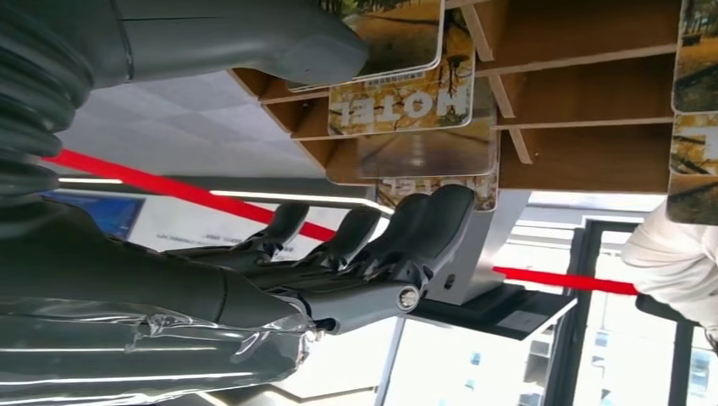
[INFO] closer: the spot at pixel x=317, y=151 or the spot at pixel x=466, y=115: spot at pixel x=466, y=115
[INFO] the spot at pixel x=372, y=35 z-depth (cm): 13.8
[INFO] lens-to-spot at pixel x=439, y=31 distance (cm): 12.8
[INFO] distance the spot at pixel x=339, y=123 to the spot at pixel x=317, y=151 (cm): 4.7
[INFO] more distant: the spot at pixel x=420, y=61 or the spot at pixel x=339, y=123: spot at pixel x=339, y=123
[INFO] the spot at pixel x=429, y=83 to the spot at pixel x=372, y=35 straight line (cm): 3.1
